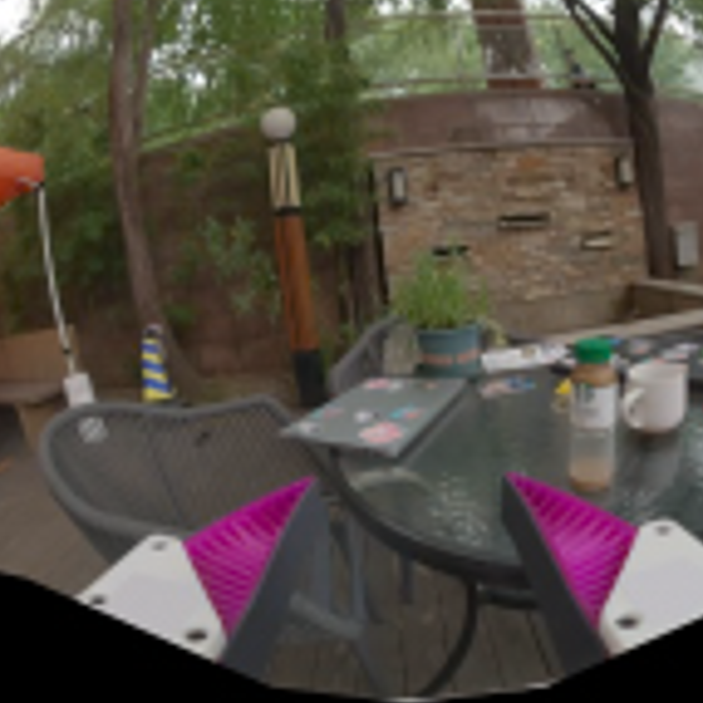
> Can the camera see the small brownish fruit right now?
no
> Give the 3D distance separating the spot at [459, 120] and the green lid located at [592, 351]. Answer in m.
3.79 meters
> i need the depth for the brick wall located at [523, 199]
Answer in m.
3.55 meters
